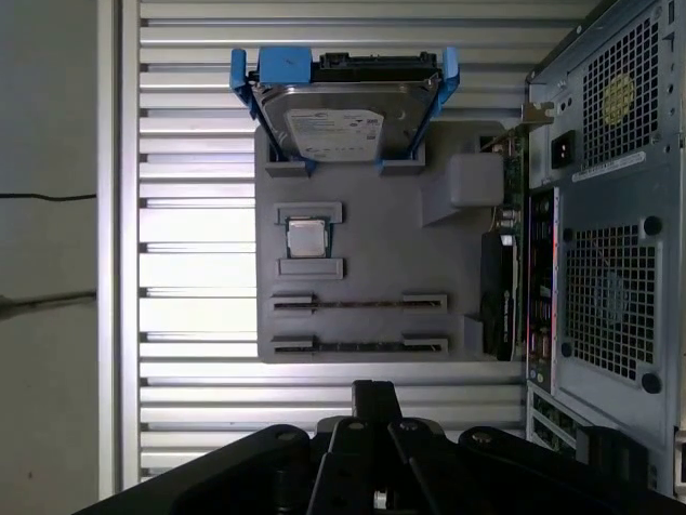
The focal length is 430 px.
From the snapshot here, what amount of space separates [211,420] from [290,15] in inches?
14.26

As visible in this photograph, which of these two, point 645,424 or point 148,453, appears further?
point 148,453

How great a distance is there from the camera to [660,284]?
21.4 cm

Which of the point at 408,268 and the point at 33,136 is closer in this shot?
the point at 408,268

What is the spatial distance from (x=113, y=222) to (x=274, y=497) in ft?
1.108

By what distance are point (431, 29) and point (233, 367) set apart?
0.343 meters

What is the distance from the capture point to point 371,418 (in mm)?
125

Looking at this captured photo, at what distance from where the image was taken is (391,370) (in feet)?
1.219

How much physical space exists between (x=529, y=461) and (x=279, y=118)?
8.85 inches

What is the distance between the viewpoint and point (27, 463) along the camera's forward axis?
1.160 meters

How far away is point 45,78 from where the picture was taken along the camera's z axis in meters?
1.161

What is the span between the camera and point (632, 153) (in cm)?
23.7

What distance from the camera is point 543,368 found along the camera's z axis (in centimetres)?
33.1

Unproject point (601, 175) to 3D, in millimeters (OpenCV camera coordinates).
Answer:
(160, -51, 264)

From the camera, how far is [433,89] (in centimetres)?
22.7

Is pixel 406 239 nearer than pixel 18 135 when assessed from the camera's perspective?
Yes

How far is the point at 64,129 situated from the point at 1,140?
17.3 centimetres

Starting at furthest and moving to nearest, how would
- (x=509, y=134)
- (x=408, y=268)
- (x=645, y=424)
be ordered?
1. (x=408, y=268)
2. (x=509, y=134)
3. (x=645, y=424)

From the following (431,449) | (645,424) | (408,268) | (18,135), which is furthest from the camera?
(18,135)

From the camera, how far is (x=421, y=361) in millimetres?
370

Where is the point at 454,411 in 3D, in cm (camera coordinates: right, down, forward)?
(9.8, 13.5, 37.1)

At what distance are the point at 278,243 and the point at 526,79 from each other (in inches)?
10.16

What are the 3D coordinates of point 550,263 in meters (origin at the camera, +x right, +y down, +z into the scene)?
(0.159, 0.005, 0.325)
